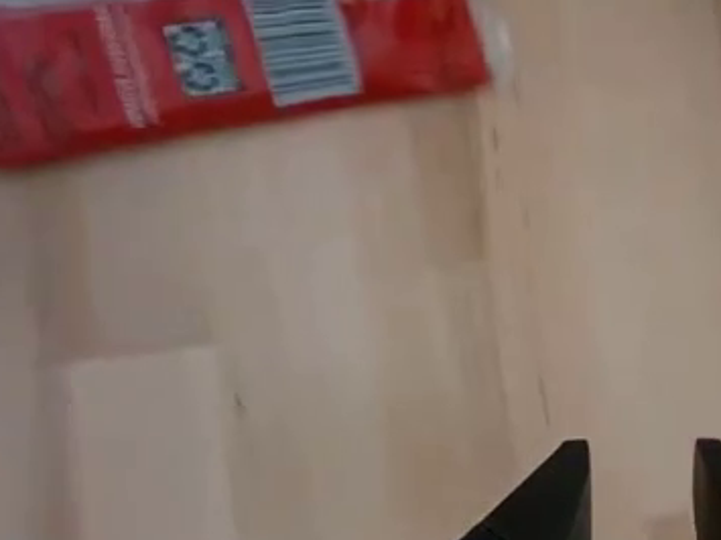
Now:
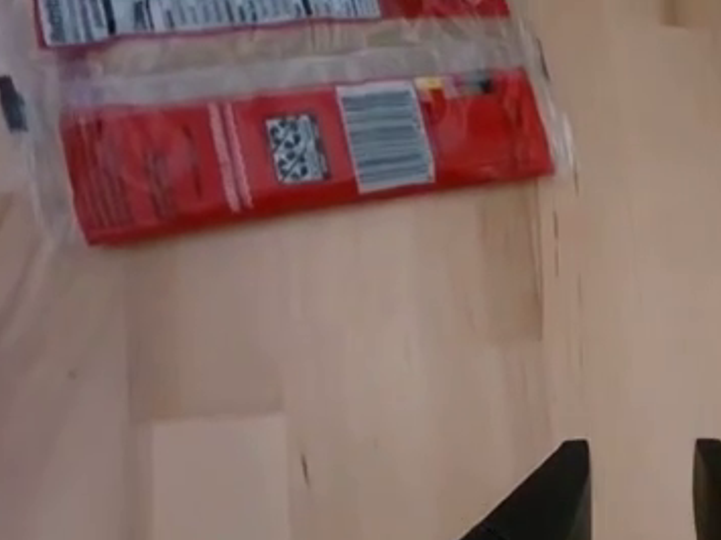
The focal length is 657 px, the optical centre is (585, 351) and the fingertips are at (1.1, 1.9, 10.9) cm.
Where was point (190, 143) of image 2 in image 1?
[78, 52]
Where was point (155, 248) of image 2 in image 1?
[53, 171]
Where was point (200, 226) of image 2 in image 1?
[100, 146]
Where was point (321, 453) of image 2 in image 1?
[257, 393]
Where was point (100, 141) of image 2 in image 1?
out of view
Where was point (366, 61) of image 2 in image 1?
out of view
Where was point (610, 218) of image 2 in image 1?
[554, 130]
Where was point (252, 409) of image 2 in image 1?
[178, 348]
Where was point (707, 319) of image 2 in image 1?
[664, 245]
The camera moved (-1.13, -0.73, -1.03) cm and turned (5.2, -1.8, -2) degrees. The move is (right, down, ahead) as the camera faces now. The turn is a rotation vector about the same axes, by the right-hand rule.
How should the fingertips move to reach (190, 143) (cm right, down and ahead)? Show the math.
In image 1: (78, 52)
Lens distortion: small
Without the rotation = (78, 52) rotated by (-5.2, 1.8, 2) degrees = (137, 111)
Parallax in x = 137 − 190 = -53 px
Pixels from centre = 137 − 585 = -448 px
Depth = (focal length × move right − pixels from centre × move ahead) ÷ parallax = (657 × (-1.13) − (-448) × (-1.03)) ÷ (-53) = (-742.41 − 461.44) ÷ (-53) = -1203.85 ÷ (-53) = 22.7 cm
Right of the camera ≈ -13.9 cm
Down from the camera ≈ -7.2 cm
Offset = (right, down, depth) − fingertips = (-13.9, -7.2, 22.7) − (1.1, 1.9, 10.9) = (-15.0, -9.1, 11.8) cm
Would the fingertips close on that exact spot? no
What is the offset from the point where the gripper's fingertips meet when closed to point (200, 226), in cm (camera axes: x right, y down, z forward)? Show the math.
In image 1: (100, 146)
Lens distortion: small
Without the rotation = (100, 146) rotated by (-5.2, 1.8, 2) degrees = (148, 198)
Parallax in x = 148 − 200 = -52 px
Pixels from centre = 148 − 585 = -437 px
Depth = (focal length × move right − pixels from centre × move ahead) ÷ parallax = (657 × (-1.13) − (-437) × (-1.03)) ÷ (-52) = (-742.41 − 450.11) ÷ (-52) = -1192.52 ÷ (-52) = 22.9 cm
Right of the camera ≈ -13.6 cm
Down from the camera ≈ -4.4 cm
Offset = (right, down, depth) − fingertips = (-13.6, -4.4, 22.9) − (1.1, 1.9, 10.9) = (-14.7, -6.3, 12.0) cm
Would the fingertips close on that exact spot? no
